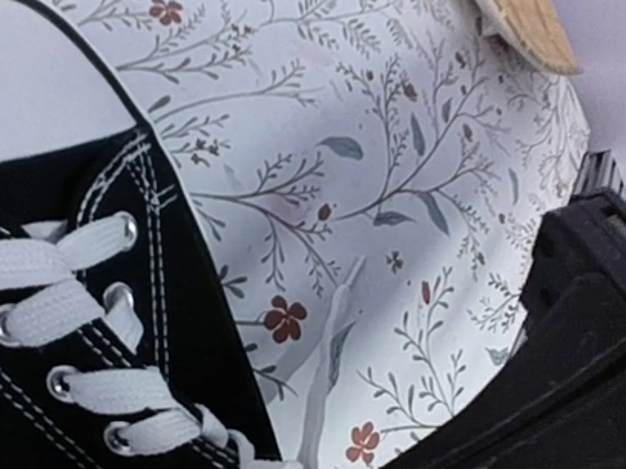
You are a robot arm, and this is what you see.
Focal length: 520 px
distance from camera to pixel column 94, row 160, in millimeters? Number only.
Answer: 112
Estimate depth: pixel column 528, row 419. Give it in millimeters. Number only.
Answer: 97
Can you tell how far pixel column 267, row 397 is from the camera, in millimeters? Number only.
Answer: 173
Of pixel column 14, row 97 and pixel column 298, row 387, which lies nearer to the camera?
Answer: pixel column 14, row 97
